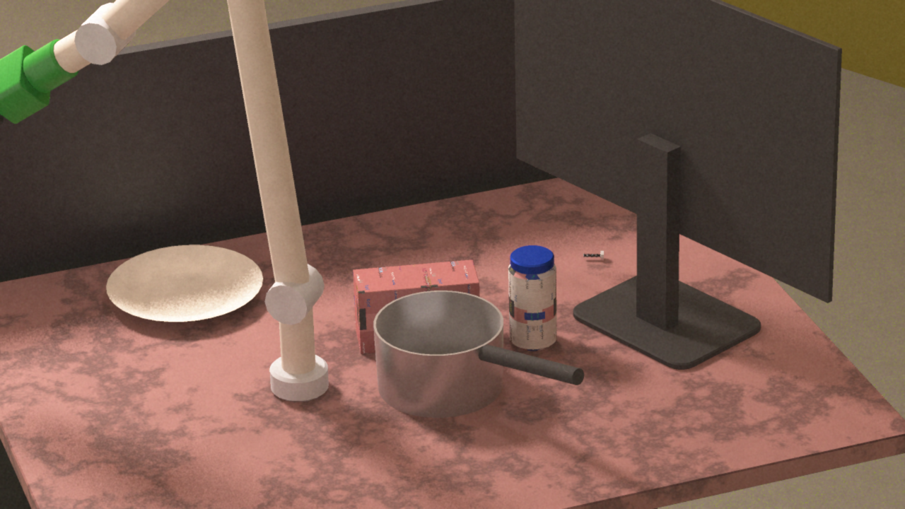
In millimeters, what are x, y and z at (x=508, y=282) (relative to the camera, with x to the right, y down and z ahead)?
(75, 37, 4234)

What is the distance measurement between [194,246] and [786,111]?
94.7 cm

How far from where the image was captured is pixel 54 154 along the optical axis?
14.536 feet

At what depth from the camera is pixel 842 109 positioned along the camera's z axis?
265.85 inches

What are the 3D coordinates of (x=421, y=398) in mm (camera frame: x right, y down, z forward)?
(-40, 186, 4102)

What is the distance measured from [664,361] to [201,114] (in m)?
0.77

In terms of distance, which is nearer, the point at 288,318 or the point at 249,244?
the point at 288,318

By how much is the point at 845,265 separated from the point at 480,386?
2.18 meters

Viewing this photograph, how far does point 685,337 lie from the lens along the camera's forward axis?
13.972 feet

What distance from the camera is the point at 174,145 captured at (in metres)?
4.49

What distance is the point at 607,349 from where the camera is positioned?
4.25m

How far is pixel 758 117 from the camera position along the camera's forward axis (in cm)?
403.0

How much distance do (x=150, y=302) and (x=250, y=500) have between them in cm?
52.3

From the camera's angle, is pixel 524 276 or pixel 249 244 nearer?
pixel 524 276

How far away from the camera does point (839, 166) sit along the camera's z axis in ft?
21.40

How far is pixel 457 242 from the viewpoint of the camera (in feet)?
14.85

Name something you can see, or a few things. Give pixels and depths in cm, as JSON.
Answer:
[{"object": "pot", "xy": [448, 355], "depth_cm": 406.6}, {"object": "monitor", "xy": [686, 151], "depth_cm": 415.7}]

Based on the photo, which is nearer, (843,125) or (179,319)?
(179,319)
